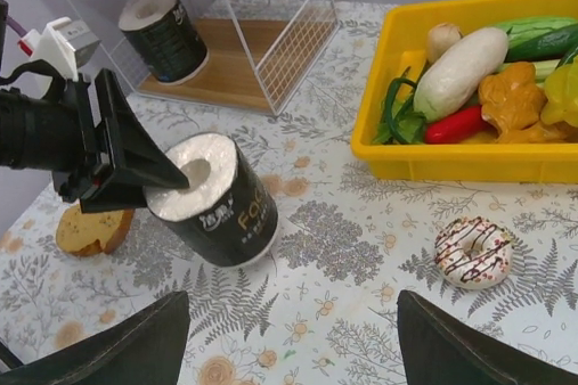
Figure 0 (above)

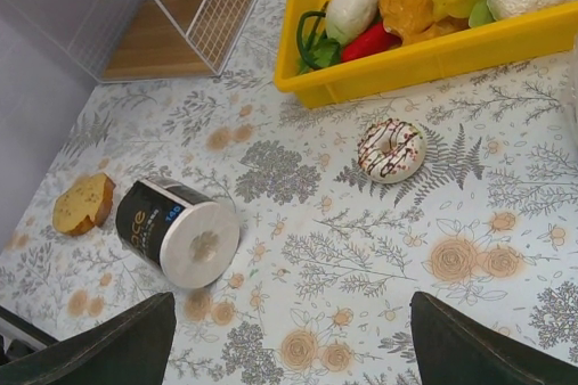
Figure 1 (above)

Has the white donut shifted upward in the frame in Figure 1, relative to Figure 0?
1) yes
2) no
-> 1
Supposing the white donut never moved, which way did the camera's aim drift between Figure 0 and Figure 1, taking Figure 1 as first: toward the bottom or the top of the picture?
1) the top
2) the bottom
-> 1
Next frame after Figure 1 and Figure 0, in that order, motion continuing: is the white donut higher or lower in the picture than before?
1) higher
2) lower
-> 2
